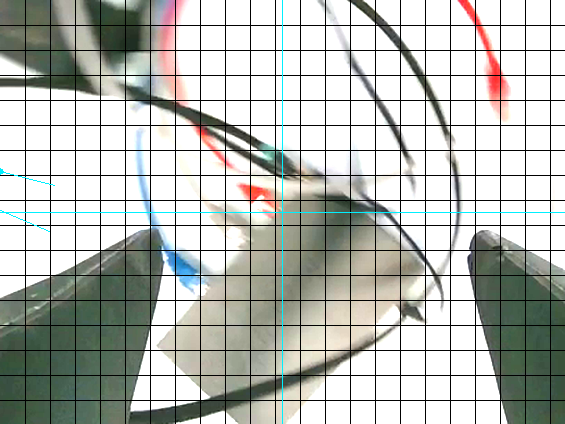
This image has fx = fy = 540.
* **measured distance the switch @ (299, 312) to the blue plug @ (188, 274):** 8.0 cm
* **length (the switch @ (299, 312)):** 15.7 cm
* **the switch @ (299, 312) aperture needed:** 9.1 cm
